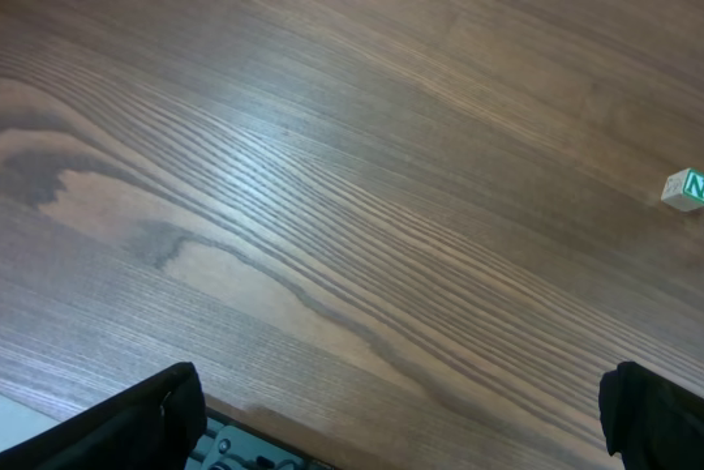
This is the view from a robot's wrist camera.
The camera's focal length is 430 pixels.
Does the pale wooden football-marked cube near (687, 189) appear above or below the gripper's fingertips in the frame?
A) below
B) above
B

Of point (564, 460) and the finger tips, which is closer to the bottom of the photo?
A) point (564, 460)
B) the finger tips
A

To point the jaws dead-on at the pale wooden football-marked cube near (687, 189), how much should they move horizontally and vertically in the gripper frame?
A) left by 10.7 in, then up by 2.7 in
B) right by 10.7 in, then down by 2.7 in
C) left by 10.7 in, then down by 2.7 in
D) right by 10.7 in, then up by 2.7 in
B

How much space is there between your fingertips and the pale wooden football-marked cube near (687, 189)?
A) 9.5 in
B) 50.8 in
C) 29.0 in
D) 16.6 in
D

